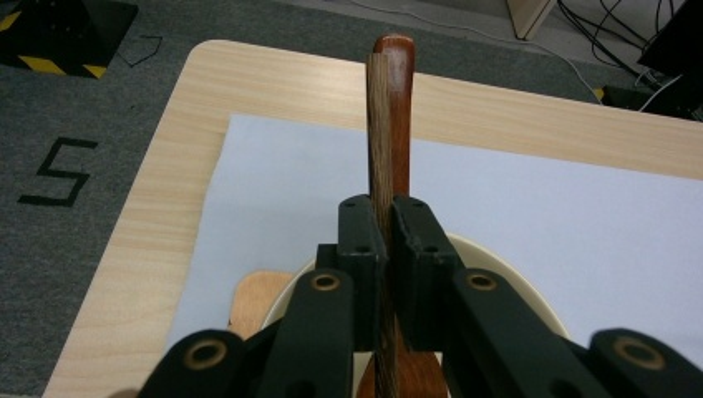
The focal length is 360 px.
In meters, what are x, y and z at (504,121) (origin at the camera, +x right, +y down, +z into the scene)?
(0.138, -0.070, 0.319)

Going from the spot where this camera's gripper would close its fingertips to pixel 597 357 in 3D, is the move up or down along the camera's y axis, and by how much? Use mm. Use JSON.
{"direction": "down", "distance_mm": 17}

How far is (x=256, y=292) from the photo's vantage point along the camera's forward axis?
189mm

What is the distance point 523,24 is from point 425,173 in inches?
63.21

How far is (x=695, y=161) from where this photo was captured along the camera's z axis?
0.33 metres

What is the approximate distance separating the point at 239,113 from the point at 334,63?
112mm

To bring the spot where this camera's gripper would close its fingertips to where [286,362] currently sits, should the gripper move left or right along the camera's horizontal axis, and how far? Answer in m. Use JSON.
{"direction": "left", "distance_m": 0.019}

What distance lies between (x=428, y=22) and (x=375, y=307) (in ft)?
5.36

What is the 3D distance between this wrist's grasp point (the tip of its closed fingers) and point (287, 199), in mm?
122

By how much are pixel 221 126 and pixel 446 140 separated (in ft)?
0.58

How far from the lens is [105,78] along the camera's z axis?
3.478 ft

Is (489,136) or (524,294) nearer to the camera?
(524,294)

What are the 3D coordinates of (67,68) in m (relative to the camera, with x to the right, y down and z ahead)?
(-0.828, -0.383, 1.041)

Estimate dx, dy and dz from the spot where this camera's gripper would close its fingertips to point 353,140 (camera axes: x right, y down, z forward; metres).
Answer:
(-0.007, -0.050, 0.144)

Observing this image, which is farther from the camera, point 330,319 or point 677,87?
point 677,87

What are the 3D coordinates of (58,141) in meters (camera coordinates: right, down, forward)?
(-0.764, -0.152, 0.933)

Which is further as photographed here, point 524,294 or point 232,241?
point 232,241

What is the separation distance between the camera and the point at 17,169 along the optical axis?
87.7 cm

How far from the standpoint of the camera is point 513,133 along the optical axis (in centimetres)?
31.3

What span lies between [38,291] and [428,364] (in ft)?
3.08

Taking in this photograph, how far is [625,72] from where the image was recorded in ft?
5.07

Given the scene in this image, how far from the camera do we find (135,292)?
0.20 m

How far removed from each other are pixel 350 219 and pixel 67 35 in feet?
4.61

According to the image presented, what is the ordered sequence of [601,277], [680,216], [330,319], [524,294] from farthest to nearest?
[680,216]
[601,277]
[524,294]
[330,319]

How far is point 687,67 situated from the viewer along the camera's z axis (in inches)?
48.87

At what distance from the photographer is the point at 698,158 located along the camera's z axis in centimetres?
33.8

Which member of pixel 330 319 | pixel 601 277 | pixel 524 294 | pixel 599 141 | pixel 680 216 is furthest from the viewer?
pixel 599 141
